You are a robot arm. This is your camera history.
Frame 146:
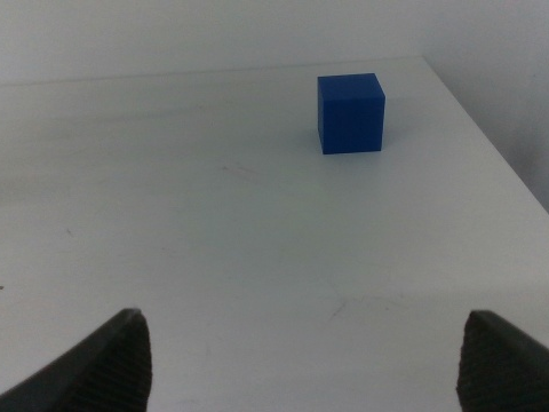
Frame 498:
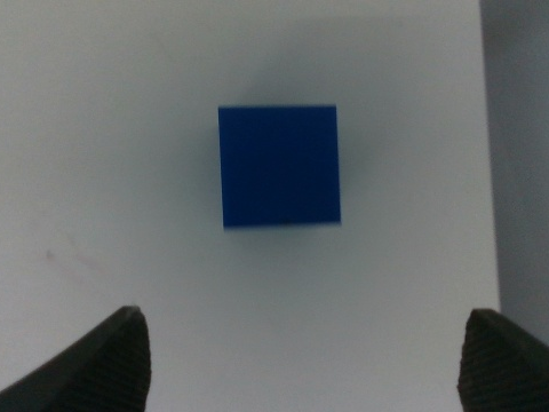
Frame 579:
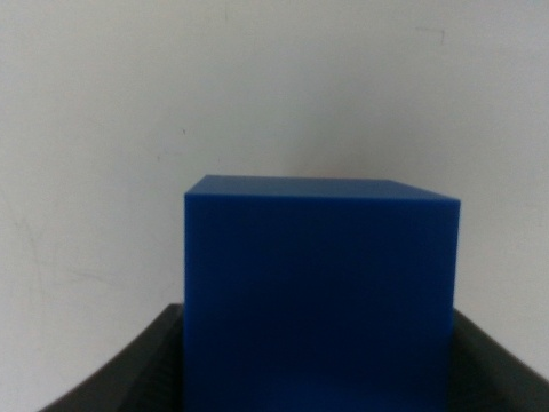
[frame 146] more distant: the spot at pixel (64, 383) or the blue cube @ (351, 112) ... blue cube @ (351, 112)
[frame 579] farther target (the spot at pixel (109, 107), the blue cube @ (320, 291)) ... spot at pixel (109, 107)
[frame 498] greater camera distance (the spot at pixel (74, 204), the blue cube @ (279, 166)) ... spot at pixel (74, 204)
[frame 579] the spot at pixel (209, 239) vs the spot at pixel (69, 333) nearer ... spot at pixel (209, 239)
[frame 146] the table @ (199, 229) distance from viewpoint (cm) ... 37.3
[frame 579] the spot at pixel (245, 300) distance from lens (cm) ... 10.1
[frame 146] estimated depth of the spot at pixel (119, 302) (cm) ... 31.7
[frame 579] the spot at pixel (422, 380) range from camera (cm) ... 10.6
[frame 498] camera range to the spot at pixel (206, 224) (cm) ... 26.3
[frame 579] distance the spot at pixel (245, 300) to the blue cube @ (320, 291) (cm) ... 1.5
